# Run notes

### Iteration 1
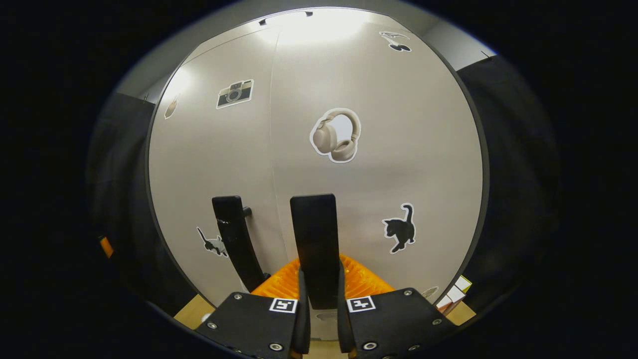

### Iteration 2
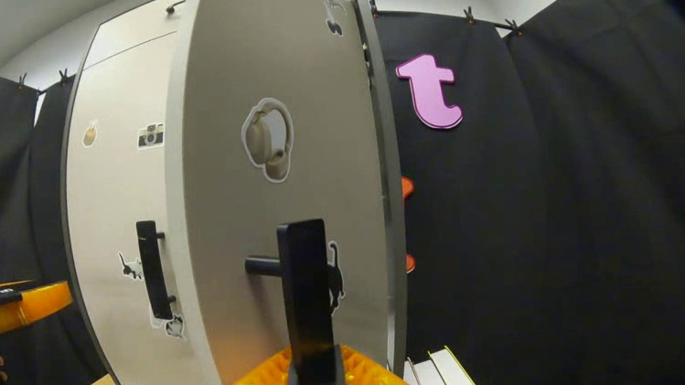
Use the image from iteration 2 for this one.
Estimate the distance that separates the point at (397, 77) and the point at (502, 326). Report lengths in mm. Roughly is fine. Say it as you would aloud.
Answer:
six hundred eighty-seven millimetres
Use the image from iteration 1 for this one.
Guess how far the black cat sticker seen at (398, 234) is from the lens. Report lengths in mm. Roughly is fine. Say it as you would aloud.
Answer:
one hundred fifty-four millimetres
